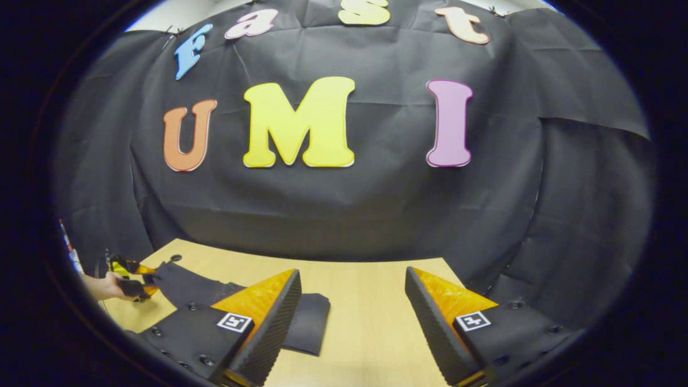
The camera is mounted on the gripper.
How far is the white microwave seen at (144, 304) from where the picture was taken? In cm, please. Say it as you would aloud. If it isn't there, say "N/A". N/A
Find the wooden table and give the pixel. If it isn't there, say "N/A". (364, 342)
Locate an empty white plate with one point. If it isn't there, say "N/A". N/A
